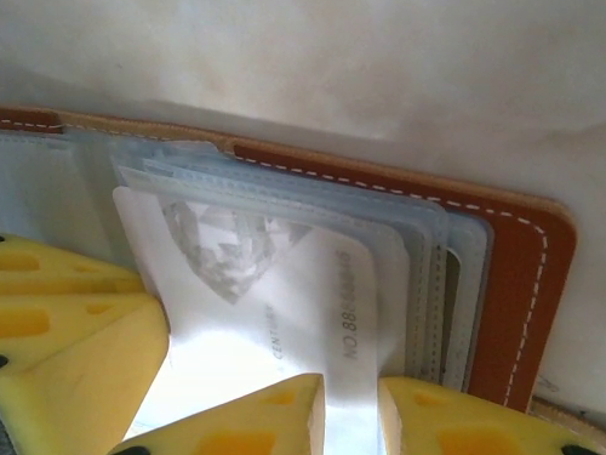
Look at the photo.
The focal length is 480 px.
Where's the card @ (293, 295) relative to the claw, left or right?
left
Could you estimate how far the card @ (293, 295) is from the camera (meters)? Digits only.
0.087
